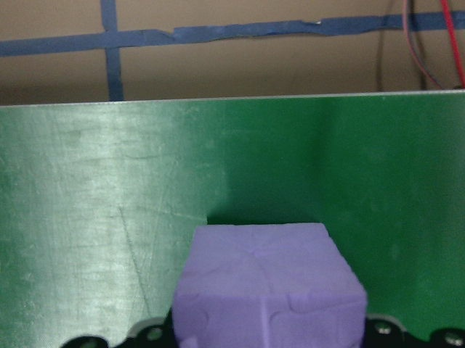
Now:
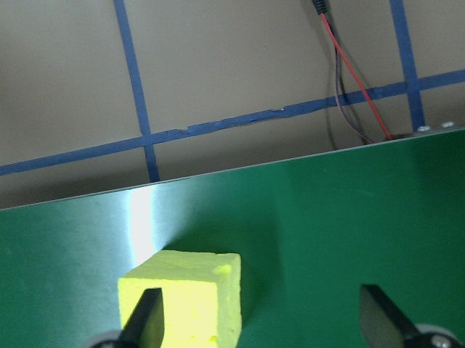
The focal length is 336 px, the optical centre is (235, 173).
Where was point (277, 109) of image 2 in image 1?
[310, 22]
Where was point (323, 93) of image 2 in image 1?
[383, 8]
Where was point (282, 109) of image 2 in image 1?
[318, 22]
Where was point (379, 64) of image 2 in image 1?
out of view
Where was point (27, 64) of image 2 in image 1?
out of view
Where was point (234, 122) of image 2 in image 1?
[243, 32]
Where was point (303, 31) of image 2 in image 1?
out of view
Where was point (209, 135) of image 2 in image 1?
[204, 47]
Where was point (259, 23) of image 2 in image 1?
out of view
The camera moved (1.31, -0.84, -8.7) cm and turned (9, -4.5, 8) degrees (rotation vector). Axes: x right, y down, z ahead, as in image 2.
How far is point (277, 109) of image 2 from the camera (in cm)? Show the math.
Same point in image 1: (310, 22)
Lens distortion: small
Without the rotation = (310, 22) rotated by (-9, 4.5, -8) degrees = (316, 69)
Disparity in y = 69 - 109 = -40 px
Pixels from centre = 69 - 173 = -104 px
Depth = (focal length * move down - pixels from centre * move ahead) / disparity = (336 * (-0.84) - (-104) * (-8.7)) / (-40) = (-282.24 - 904.8) / (-40) = -1187.04 / (-40) = 29.7 cm
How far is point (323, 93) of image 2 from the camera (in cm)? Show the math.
Same point in image 1: (383, 8)
Lens distortion: small
Without the rotation = (383, 8) rotated by (-9, 4.5, -8) degrees = (384, 45)
Disparity in x = 384 - 323 = 61 px
Pixels from centre = 384 - 235 = 149 px
Depth = (focal length * move right - pixels from centre * move ahead) / disparity = (336 * 1.31 - 149 * (-8.7)) / 61 = (440.16 - (-1296.3)) / 61 = 1736.46 / 61 = 28.5 cm
